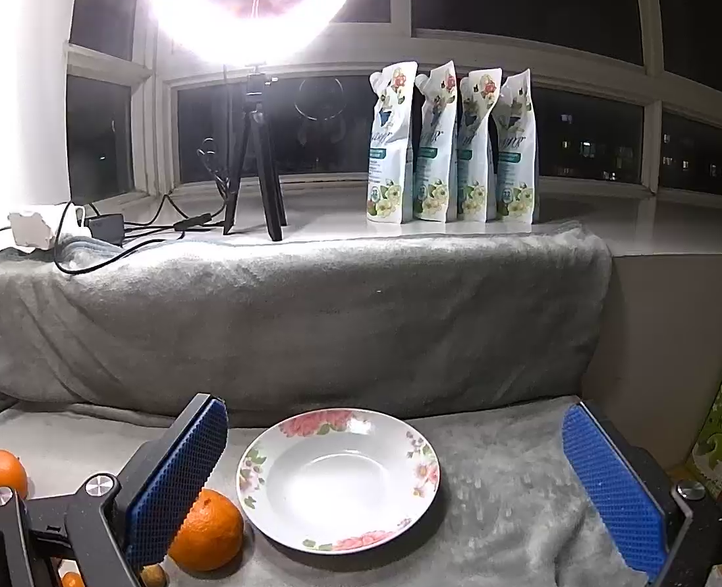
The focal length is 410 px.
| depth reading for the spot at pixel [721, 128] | 41.3 inches |
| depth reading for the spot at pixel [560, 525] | 10.8 inches |
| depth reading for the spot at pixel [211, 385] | 16.1 inches |
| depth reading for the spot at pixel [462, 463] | 14.4 inches |
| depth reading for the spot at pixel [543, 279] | 15.6 inches |
